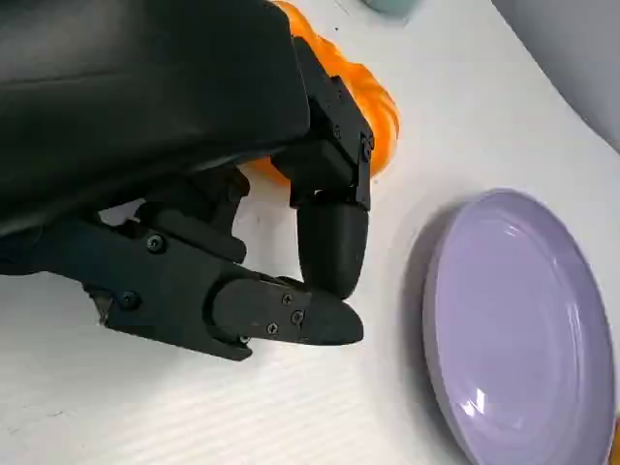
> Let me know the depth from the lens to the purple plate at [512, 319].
259 mm
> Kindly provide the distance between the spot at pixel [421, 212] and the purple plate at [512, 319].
101 mm
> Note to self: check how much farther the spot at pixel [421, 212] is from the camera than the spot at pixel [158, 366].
89 mm
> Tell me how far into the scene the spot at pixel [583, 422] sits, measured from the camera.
268 mm
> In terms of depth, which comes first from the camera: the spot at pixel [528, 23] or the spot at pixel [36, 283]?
the spot at pixel [36, 283]
